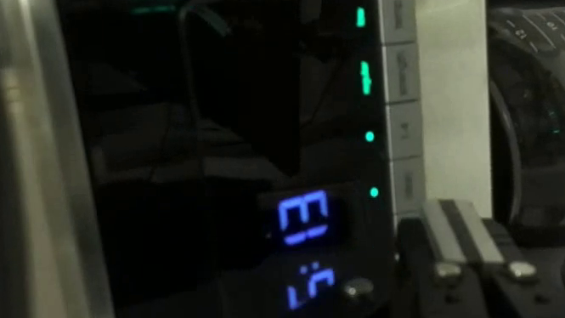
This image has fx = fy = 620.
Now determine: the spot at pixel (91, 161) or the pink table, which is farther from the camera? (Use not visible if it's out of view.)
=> not visible
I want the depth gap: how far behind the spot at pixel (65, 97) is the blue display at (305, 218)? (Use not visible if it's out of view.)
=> 3 cm
